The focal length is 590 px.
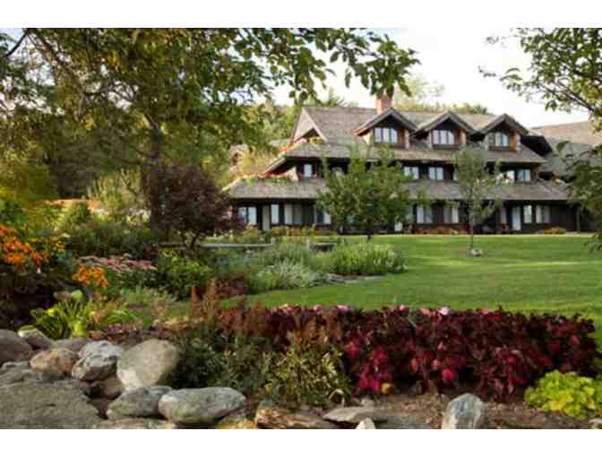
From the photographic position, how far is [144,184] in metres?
9.74

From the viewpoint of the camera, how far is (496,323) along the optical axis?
4.21 metres

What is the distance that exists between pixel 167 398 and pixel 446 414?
5.26 feet

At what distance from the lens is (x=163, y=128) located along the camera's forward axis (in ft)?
20.1

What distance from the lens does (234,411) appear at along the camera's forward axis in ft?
11.5

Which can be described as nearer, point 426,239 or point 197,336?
point 197,336

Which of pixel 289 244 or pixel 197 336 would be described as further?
pixel 289 244

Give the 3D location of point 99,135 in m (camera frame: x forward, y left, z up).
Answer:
(7.29, 2.49, 1.15)

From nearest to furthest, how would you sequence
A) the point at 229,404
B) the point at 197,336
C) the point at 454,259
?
1. the point at 229,404
2. the point at 197,336
3. the point at 454,259

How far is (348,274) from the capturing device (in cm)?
1053

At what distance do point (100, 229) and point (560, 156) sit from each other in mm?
8422

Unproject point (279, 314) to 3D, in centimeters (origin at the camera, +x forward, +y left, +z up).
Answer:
(444, 17, -65)

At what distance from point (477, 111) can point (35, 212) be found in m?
7.53

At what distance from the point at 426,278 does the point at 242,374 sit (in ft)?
17.1

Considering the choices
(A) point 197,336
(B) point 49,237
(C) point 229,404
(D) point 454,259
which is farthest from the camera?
(D) point 454,259

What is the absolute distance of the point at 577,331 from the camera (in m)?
4.06

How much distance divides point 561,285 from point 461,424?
4659mm

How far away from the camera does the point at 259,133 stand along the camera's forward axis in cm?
557

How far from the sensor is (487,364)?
3654 mm

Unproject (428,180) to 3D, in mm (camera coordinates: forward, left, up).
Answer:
(13602, -2949, 1107)

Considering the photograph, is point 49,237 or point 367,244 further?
point 367,244

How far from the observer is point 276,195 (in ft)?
33.6

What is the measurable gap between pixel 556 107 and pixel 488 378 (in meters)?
2.80
